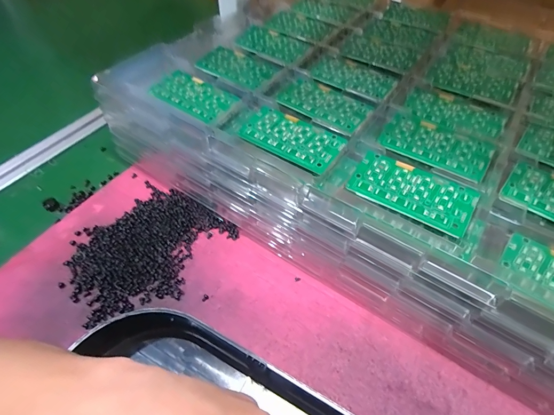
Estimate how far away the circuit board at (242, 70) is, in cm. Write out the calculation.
Edge pixels: (196, 63), (278, 70)
Real span: about 9.6 cm
Apparent span = sqrt((278 - 196)^2 + (70 - 63)^2) = 82 px
Focal length: about 330 px
Depth = focal length * real span / apparent span = 330 * 9.6 / 82 = 38.6 cm
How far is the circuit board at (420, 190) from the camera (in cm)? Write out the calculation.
Edge pixels: (357, 166), (472, 217)
Real span: about 10.2 cm
Apparent span = sqrt((472 - 357)^2 + (217 - 166)^2) = 126 px
Depth = focal length * real span / apparent span = 330 * 10.2 / 126 = 26.7 cm
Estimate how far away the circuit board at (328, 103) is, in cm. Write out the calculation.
Edge pixels: (283, 87), (361, 122)
Real span: about 8.9 cm
Apparent span = sqrt((361 - 283)^2 + (122 - 87)^2) = 85 px
Depth = focal length * real span / apparent span = 330 * 8.9 / 85 = 34.6 cm
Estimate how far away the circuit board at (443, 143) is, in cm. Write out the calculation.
Edge pixels: (385, 126), (488, 165)
Real span: about 10.3 cm
Apparent span = sqrt((488 - 385)^2 + (165 - 126)^2) = 110 px
Depth = focal length * real span / apparent span = 330 * 10.3 / 110 = 30.9 cm
